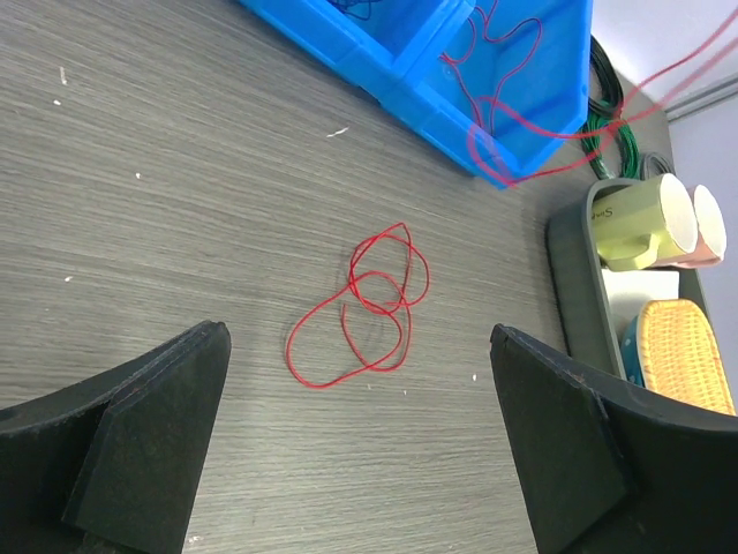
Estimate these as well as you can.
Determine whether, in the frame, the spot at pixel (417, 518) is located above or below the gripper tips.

Below.

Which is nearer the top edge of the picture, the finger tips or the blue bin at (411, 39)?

The blue bin at (411, 39).

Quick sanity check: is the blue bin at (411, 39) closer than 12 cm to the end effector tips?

No.

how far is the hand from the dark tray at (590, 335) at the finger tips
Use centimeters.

roughly 38.2 cm

